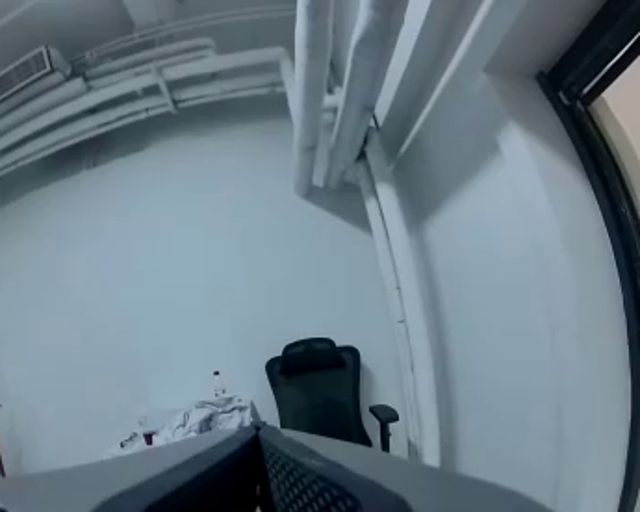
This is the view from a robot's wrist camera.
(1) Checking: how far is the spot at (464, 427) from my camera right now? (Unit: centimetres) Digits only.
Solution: 113.0
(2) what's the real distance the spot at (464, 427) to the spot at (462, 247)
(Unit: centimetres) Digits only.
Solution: 81.6
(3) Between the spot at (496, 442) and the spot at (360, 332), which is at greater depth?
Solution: spot at (360, 332)
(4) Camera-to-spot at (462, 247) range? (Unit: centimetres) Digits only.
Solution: 112.3
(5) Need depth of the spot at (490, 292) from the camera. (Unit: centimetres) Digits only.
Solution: 98.3
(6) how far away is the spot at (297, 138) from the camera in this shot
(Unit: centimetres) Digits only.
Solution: 128.9
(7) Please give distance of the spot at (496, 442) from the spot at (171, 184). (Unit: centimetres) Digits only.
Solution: 223.2
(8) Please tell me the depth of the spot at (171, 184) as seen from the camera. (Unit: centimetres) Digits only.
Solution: 169.5
